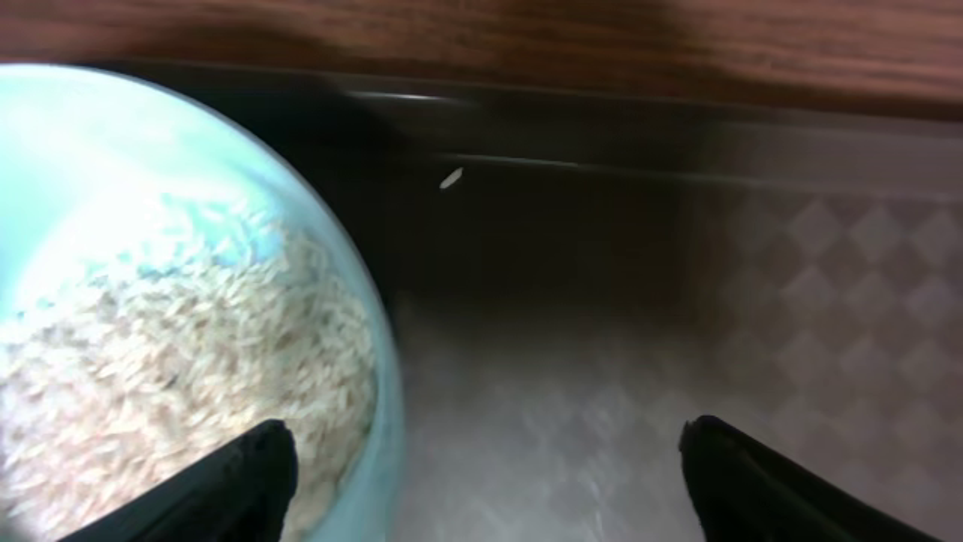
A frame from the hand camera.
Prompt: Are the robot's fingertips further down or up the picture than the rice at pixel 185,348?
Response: Down.

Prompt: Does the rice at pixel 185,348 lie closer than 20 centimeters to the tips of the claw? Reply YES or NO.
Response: YES.

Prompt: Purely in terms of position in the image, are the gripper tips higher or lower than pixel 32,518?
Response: Higher.

